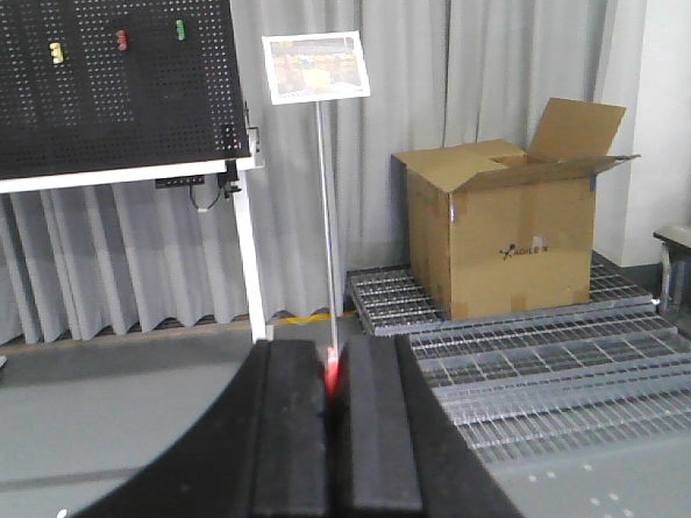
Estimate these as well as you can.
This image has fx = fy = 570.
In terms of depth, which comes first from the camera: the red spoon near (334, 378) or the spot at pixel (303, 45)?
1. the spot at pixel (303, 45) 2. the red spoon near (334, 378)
2
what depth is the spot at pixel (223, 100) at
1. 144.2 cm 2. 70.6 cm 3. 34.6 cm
1
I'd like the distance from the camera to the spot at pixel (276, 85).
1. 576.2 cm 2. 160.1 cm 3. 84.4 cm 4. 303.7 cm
2
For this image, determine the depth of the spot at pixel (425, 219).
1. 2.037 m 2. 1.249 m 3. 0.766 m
1
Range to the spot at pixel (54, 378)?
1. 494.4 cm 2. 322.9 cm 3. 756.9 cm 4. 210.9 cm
4
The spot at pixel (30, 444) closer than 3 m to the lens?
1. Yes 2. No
1
